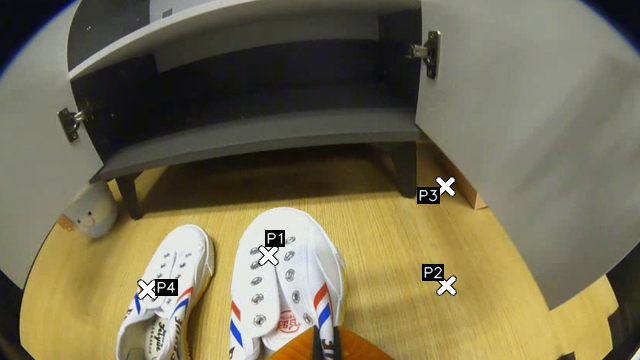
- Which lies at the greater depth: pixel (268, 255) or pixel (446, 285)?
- pixel (446, 285)
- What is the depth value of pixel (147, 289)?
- 19.9 cm
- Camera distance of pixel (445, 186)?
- 37.4 cm
